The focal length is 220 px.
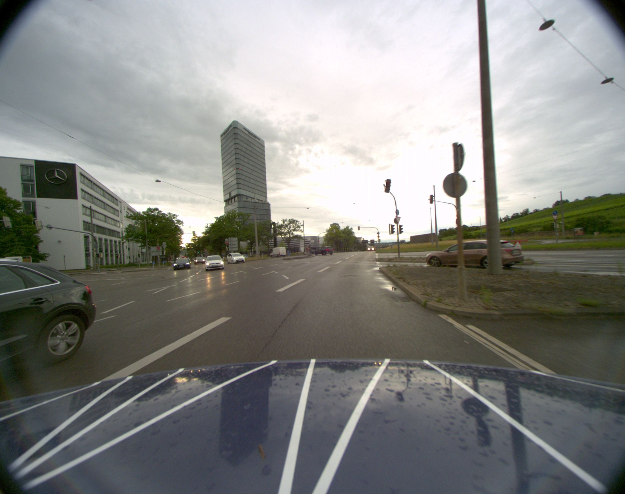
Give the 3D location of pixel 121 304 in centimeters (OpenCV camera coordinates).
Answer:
(-692, 197, 791)

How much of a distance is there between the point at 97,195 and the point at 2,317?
2925 inches

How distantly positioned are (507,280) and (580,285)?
60.3 inches

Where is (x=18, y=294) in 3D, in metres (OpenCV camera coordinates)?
(-4.13, 0.63, 3.07)

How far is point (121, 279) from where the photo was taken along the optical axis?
61.9ft

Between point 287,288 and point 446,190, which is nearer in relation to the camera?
point 446,190

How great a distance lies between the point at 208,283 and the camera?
38.4 feet

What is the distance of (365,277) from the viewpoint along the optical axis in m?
11.0

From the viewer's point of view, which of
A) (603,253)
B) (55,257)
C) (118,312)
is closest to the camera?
(118,312)

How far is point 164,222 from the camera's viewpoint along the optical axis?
56174 mm

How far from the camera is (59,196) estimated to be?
44437 millimetres

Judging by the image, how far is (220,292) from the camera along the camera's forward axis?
8.86 metres

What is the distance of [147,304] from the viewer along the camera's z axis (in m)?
7.72

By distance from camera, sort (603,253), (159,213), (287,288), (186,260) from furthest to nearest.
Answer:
1. (159,213)
2. (186,260)
3. (603,253)
4. (287,288)

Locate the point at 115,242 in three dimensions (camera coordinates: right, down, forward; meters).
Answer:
(-58.96, -2.20, 65.25)

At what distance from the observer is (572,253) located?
49.2 feet

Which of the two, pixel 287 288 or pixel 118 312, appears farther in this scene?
pixel 287 288

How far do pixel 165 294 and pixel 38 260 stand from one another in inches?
1989

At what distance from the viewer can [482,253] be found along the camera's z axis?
10.5 meters

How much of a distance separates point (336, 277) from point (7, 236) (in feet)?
181

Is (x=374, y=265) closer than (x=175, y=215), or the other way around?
(x=374, y=265)

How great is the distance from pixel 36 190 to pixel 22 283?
6514 cm

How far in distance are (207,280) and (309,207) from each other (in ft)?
115
